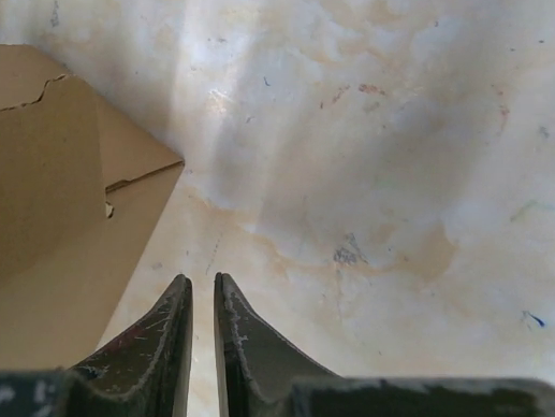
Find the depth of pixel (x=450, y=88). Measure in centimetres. About 13.9 centimetres
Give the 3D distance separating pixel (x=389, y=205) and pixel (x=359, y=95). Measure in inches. About 1.4 inches
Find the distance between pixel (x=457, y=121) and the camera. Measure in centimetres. About 14.0 centimetres
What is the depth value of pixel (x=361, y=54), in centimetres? About 14.5 centimetres
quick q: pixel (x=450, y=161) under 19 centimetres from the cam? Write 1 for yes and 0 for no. 1
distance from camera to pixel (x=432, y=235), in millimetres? About 152 millimetres
